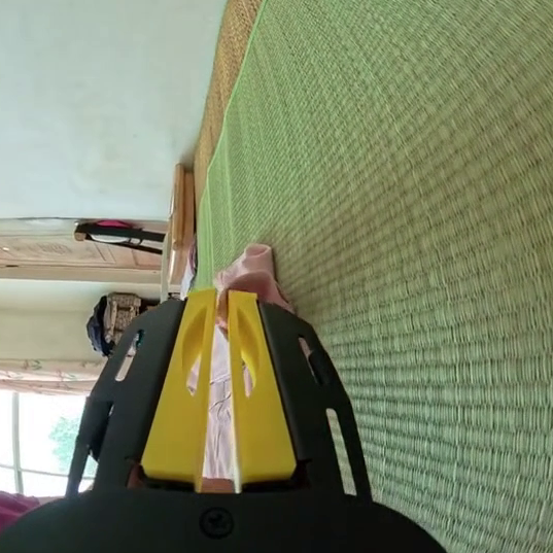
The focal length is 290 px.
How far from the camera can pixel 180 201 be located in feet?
3.259

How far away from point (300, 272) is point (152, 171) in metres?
1.135

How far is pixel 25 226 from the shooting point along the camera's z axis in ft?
4.269

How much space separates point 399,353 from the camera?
0.149 metres

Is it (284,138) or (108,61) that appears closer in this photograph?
(284,138)

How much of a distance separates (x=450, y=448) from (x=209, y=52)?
95.2cm

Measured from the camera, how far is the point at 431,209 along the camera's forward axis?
0.443ft

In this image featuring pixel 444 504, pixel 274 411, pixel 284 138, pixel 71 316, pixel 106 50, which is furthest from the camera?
pixel 71 316

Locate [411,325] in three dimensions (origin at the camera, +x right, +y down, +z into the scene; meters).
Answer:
(0.071, 0.024, 0.144)

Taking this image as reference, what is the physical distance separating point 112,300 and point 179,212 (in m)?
1.820

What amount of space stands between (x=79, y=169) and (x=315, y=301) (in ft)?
4.144

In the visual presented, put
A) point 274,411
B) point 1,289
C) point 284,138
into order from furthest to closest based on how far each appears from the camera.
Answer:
point 1,289 > point 284,138 > point 274,411

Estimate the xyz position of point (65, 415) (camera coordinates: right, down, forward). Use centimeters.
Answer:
(-241.4, 162.2, 252.0)

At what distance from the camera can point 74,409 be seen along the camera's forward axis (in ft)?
8.477

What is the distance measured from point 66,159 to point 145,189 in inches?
15.91

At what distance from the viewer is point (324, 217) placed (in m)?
0.230

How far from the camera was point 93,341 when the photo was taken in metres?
2.305

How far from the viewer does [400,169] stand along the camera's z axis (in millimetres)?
154

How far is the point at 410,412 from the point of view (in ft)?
0.442

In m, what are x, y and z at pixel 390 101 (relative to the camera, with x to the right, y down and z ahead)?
(0.073, -0.105, 0.155)

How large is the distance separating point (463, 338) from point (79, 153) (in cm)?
130.2

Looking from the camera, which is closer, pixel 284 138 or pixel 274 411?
pixel 274 411
